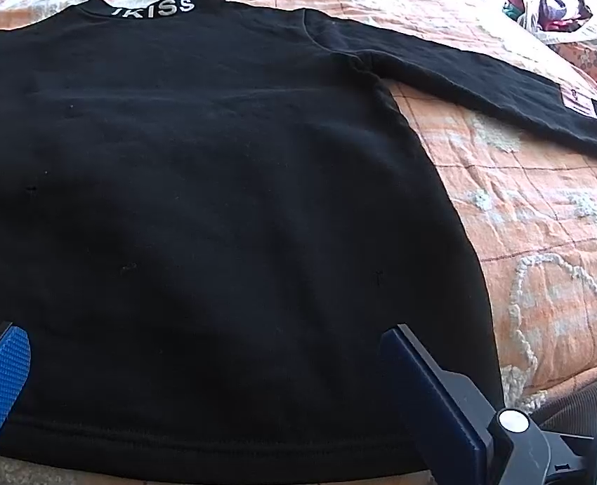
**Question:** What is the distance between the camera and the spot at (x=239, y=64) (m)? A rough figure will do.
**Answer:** 0.35 m

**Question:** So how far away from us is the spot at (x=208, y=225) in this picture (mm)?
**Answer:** 213 mm

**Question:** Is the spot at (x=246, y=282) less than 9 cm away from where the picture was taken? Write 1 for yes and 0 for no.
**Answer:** 0

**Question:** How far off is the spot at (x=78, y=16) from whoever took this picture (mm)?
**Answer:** 383 mm

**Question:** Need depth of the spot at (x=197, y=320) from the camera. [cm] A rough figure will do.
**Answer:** 18 cm

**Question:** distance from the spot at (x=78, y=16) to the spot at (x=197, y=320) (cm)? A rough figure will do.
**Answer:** 40 cm

